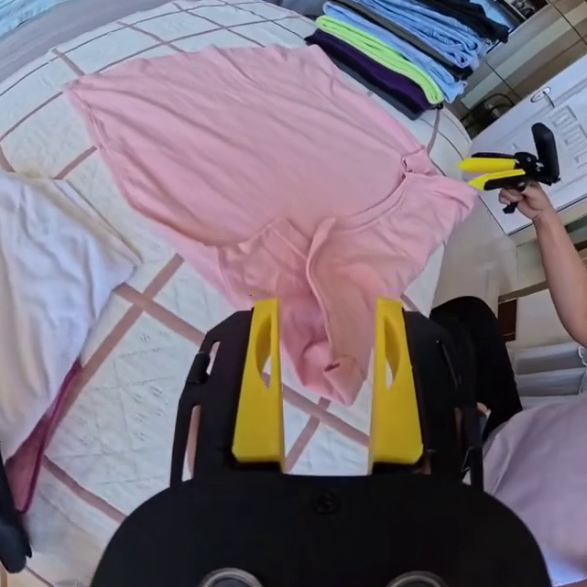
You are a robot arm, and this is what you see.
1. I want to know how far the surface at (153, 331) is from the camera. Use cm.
19.3 cm
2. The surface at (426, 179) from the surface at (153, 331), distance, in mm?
459 mm
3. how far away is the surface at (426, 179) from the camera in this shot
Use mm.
388 mm
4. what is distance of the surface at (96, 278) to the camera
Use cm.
17.1 cm
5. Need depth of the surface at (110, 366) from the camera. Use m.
0.173 m
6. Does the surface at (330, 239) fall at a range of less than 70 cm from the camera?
yes
